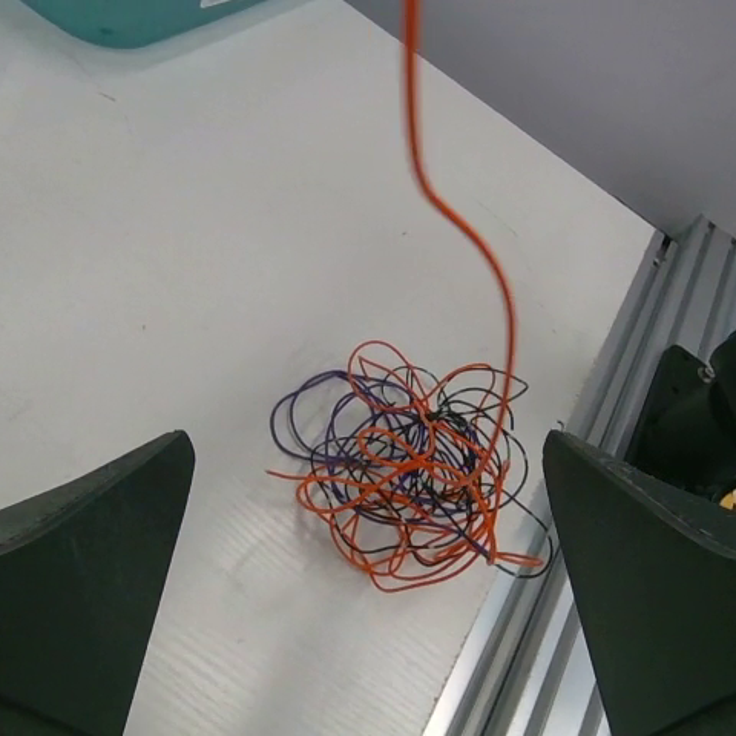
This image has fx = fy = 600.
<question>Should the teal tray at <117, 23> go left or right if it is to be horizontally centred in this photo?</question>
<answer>Right</answer>
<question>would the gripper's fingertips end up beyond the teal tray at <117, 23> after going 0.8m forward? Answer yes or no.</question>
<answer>Yes</answer>
